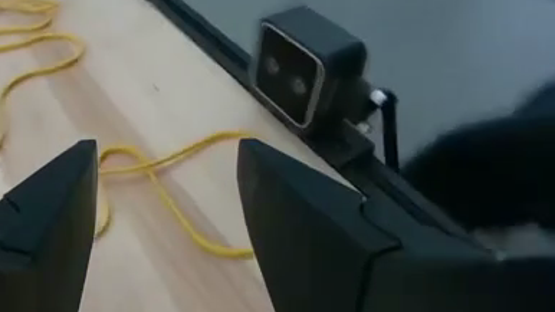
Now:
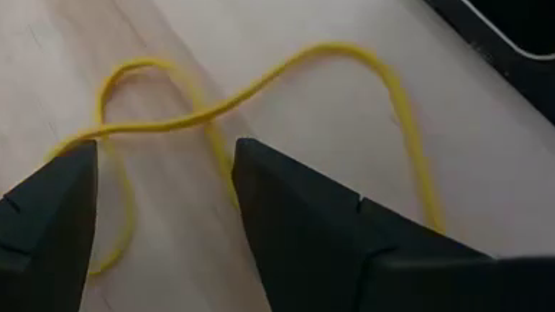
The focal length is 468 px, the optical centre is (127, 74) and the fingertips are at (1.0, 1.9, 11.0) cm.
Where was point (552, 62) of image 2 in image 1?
[311, 128]
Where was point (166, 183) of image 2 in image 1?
[128, 200]
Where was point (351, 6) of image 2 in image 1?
[231, 115]
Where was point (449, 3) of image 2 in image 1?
[271, 107]
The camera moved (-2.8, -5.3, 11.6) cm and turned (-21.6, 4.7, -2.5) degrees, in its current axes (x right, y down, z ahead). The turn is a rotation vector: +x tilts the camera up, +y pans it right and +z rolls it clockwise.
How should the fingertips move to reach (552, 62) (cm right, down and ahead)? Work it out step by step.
Match in image 1: (311, 128)
Lens distortion: small
Corrected for the turn = (311, 128) rotated by (21.6, -4.7, 2.5) degrees = (273, -43)
Shift in x = 273 - 552 = -279 px
Pixels from centre = 273 - 127 = 146 px
Depth = (focal length * move right - pixels from centre * move ahead) / shift = (468 * (-2.8) - 146 * 11.6) / (-279) = (-1310.4 - 1693.6) / (-279) = -3004 / (-279) = 10.8 cm
Right of the camera ~ 10.0 cm
Down from the camera ~ -0.3 cm
Offset = (right, down, depth) - fingertips = (10.0, -0.3, 10.8) - (1.0, 1.9, 11.0) = (9.0, -2.2, -0.2) cm
Between the fingers? no
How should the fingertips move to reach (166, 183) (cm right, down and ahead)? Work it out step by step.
Match in image 1: (128, 200)
Lens distortion: small
Corrected for the turn = (128, 200) rotated by (21.6, -4.7, 2.5) degrees = (88, 20)
Shift in y = 20 - 183 = -163 px
Pixels from centre = 20 - 74 = -54 px
Depth = (focal length * move down - pixels from centre * move ahead) / shift = (468 * (-5.3) - (-54) * 11.6) / (-163) = (-2480.4 - (-626.4)) / (-163) = -1854 / (-163) = 11.4 cm
Right of the camera = (x - centre x) * depth / focal length = (166 - 127) * 11.4 / 468 = 1.0 cm
Down from the camera = (y - centre y) * depth / focal length = (183 - 74) * 11.4 / 468 = 2.7 cm
Offset = (right, down, depth) - fingertips = (1.0, 2.7, 11.4) - (1.0, 1.9, 11.0) = (0.0, 0.8, 0.4) cm
Between the fingers? yes
